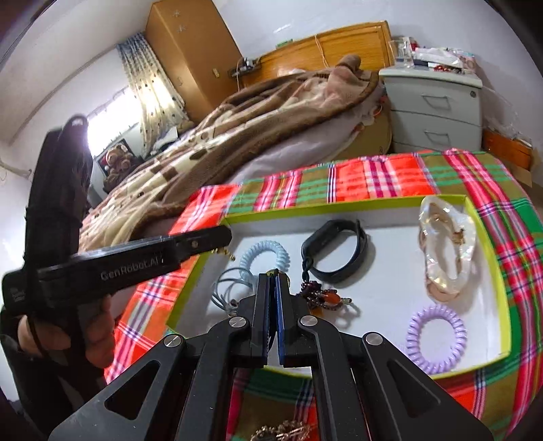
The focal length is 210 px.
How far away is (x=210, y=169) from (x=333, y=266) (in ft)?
1.368

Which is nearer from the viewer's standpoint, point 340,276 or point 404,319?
point 404,319

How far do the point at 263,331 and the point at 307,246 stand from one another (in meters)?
0.124

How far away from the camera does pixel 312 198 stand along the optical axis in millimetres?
258

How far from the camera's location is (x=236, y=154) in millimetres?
506

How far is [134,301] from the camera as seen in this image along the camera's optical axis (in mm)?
251

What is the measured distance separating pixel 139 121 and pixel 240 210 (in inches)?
94.26

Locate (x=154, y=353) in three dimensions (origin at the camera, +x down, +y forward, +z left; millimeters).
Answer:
(44, 55, 40)

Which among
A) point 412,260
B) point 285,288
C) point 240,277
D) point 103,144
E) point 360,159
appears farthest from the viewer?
point 103,144

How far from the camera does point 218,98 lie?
1617 mm

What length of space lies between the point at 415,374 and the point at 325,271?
14.1 cm

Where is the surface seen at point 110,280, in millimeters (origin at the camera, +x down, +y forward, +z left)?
(23, 71, 71)

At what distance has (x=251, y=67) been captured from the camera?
1.387m

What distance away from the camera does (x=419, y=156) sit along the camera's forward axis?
23.3cm

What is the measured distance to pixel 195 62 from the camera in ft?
4.425

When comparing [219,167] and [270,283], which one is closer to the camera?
[270,283]

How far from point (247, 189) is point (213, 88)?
70.30 inches

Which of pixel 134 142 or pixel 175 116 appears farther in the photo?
pixel 175 116

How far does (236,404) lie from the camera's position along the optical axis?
0.119m

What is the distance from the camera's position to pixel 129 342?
197 millimetres

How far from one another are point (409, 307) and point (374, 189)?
0.482ft

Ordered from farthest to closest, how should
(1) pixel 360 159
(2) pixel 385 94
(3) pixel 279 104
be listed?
1. (3) pixel 279 104
2. (2) pixel 385 94
3. (1) pixel 360 159

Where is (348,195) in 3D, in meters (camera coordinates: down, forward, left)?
(-0.038, 0.236, -0.094)
